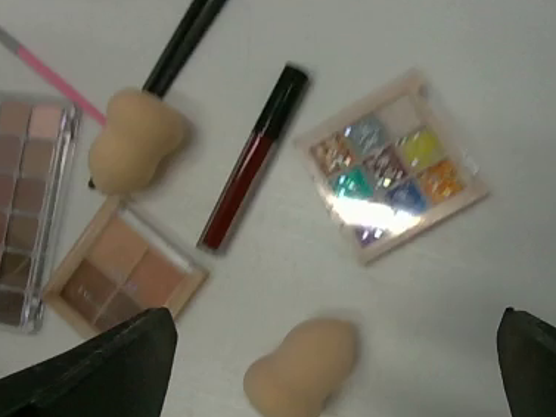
- If motion from the red lip tube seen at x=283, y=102's position to the glitter palette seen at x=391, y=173's position continued one more equal step, would it end up to the left or right of the glitter palette?
- right
- From the middle of the image, which direction, left or right, should a sideways sweep go so that it reaches the border having never met the glitter palette?
- left
- If you cropped rows off the bottom of the photo one at a time, which of the glitter palette or the red lip tube would disappear first?
- the glitter palette
